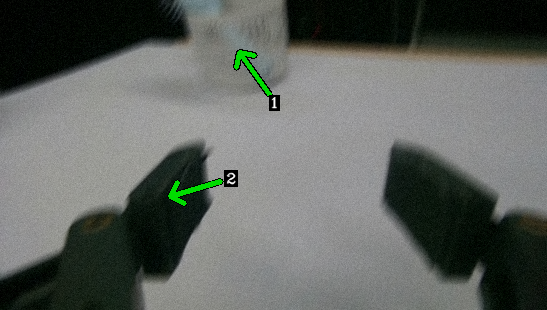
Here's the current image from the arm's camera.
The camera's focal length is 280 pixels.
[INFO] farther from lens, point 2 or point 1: Point 1
